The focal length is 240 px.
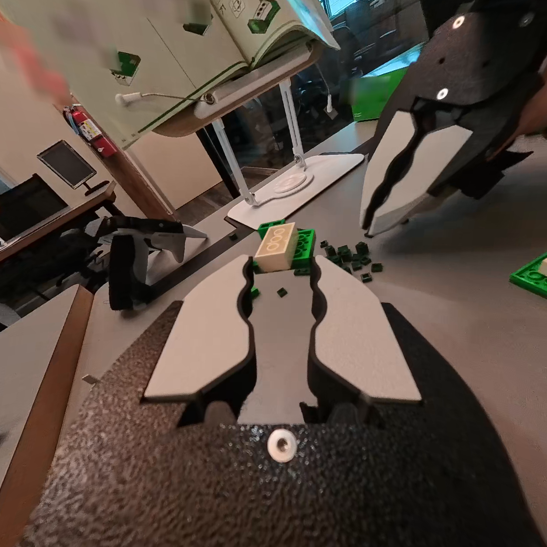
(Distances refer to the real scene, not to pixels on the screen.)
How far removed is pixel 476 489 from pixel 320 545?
1.28 inches

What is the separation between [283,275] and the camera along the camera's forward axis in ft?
0.869

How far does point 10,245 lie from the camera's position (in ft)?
4.108

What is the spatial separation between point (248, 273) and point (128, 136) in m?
0.254

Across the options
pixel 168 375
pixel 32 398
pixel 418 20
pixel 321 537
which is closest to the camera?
pixel 321 537

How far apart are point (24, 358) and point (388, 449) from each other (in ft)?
1.409

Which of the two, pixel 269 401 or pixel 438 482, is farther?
pixel 269 401

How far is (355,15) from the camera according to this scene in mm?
3014

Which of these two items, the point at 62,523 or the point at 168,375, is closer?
the point at 62,523

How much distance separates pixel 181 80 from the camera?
27.3cm

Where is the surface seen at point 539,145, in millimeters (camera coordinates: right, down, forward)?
(270, -130, 242)

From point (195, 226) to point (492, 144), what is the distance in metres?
0.462

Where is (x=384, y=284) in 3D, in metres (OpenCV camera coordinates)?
(0.091, 0.009, 0.198)

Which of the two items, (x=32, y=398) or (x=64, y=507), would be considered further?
(x=32, y=398)

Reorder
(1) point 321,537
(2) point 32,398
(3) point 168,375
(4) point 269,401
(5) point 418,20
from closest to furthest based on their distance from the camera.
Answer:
(1) point 321,537 < (3) point 168,375 < (4) point 269,401 < (2) point 32,398 < (5) point 418,20

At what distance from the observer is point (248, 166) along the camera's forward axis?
3689 millimetres

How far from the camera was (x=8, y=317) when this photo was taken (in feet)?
5.622

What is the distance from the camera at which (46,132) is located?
266.6 centimetres

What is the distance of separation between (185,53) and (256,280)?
259mm

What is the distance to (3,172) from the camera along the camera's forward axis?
2662 mm

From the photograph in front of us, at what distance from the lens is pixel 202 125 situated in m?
0.306

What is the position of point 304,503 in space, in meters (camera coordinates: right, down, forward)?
(0.005, 0.040, 0.042)

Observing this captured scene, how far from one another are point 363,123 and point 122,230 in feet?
1.767
